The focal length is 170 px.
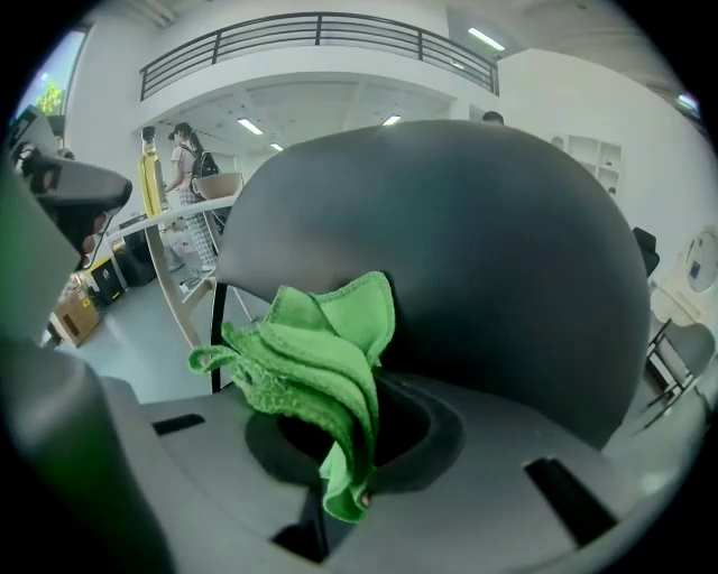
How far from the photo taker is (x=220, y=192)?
271 mm

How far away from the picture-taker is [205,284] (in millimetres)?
532

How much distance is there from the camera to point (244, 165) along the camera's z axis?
460.2 cm

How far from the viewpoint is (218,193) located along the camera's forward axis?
27.0cm

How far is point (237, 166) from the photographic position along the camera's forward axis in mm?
4486

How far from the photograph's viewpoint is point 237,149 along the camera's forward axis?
160.28 inches
